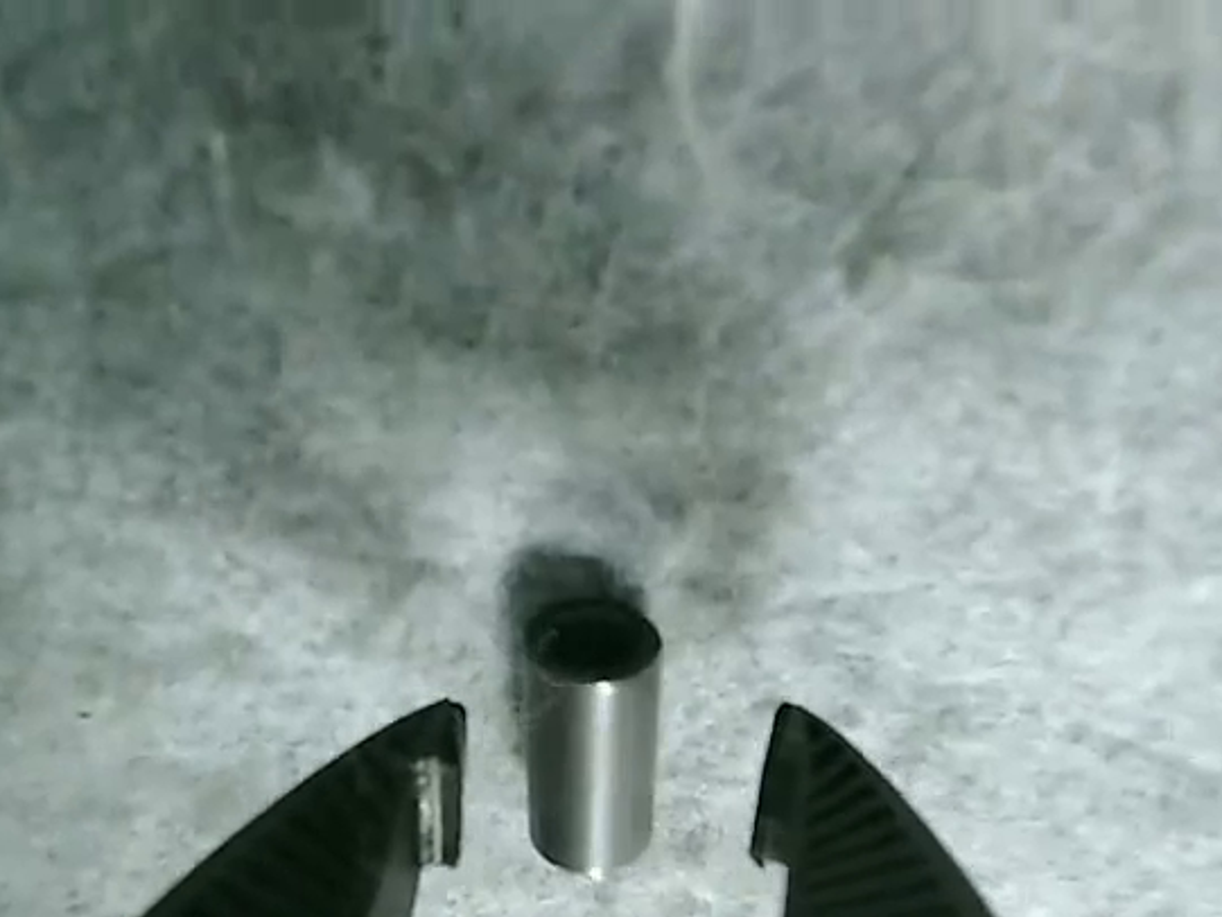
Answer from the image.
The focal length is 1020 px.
The longest measurement of the upright silver metal sleeve is around 4 cm.
The distance between the lens and the upright silver metal sleeve is 13 cm.
